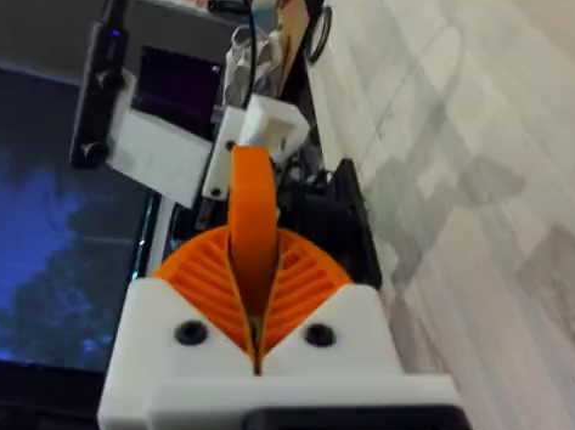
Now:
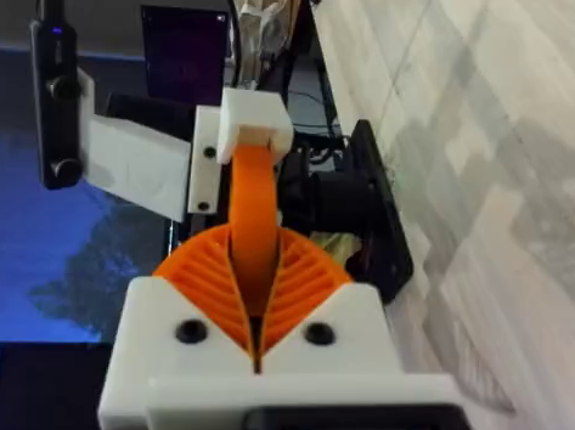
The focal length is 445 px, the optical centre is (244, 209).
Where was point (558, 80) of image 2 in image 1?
[509, 126]
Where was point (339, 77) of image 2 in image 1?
[327, 124]
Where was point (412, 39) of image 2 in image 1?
[396, 94]
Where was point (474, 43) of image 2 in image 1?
[447, 99]
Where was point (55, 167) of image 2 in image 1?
[85, 147]
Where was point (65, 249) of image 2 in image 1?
[21, 270]
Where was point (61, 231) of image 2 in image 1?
[20, 251]
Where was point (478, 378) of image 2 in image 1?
[432, 367]
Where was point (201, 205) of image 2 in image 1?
[214, 192]
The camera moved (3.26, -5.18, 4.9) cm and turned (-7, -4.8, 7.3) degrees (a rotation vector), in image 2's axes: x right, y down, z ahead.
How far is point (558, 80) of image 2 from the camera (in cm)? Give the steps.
Same point in image 1: (509, 126)
Lens distortion: small
Without the rotation = (509, 126) rotated by (7, 4.8, -7.3) degrees = (556, 23)
Disparity in y = 23 - 80 = -57 px
Pixels from centre = 23 - 209 = -186 px
Depth = (focal length · move down - pixels from centre · move ahead) / disparity = (445 · (-5.18) - (-186) · 4.9) / (-57) = (-2305.1 - (-911.4)) / (-57) = -1393.7 / (-57) = 24.5 cm
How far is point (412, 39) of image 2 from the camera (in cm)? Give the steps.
Same point in image 1: (396, 94)
Lens distortion: small
Without the rotation = (396, 94) rotated by (7, 4.8, -7.3) degrees = (426, 6)
Disparity in y = 6 - 39 = -33 px
Pixels from centre = 6 - 209 = -203 px
Depth = (focal length · move down - pixels from centre · move ahead) / disparity = (445 · (-5.18) - (-203) · 4.9) / (-33) = (-2305.1 - (-994.7)) / (-33) = -1310.4 / (-33) = 39.7 cm
